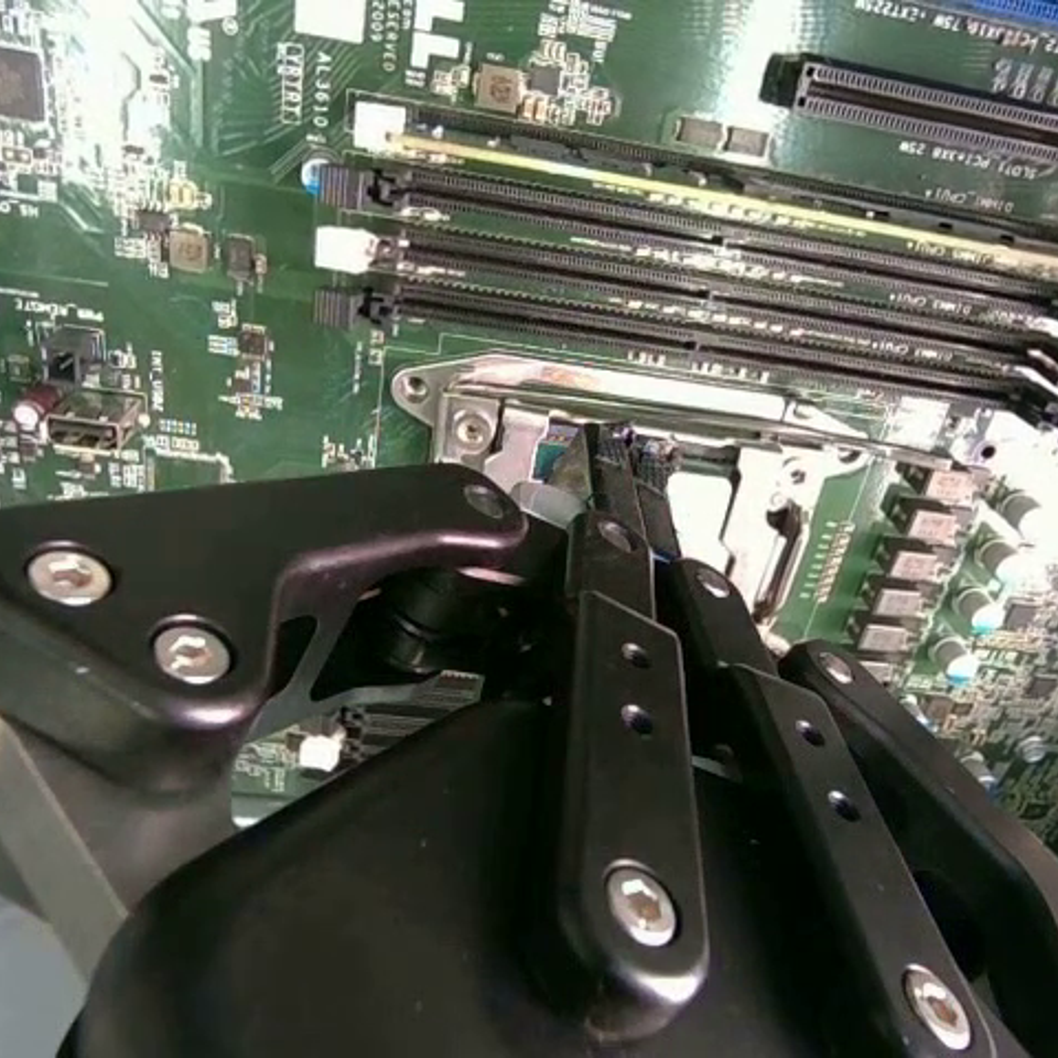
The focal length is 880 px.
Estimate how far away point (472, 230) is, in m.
0.162
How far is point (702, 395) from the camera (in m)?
0.180
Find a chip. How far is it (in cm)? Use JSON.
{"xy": [7, 76], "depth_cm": 14.6}
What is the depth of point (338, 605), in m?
0.099
